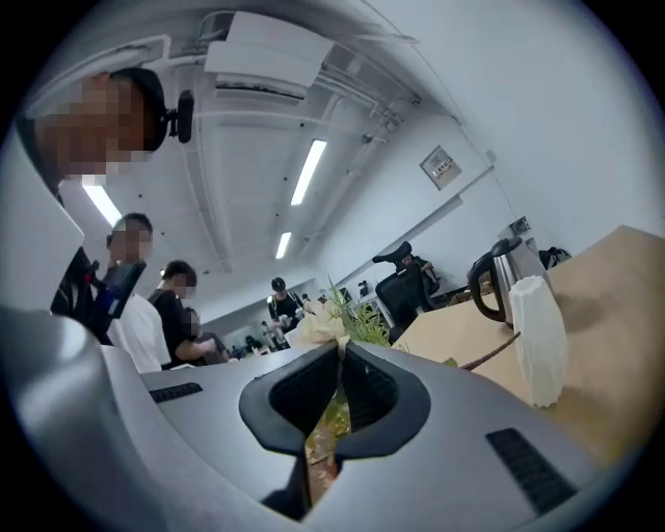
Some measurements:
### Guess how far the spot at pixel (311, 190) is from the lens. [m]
approximately 3.16 m

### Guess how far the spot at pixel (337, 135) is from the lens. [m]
approximately 2.13 m

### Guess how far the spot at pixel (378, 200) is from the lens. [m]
approximately 2.91 m

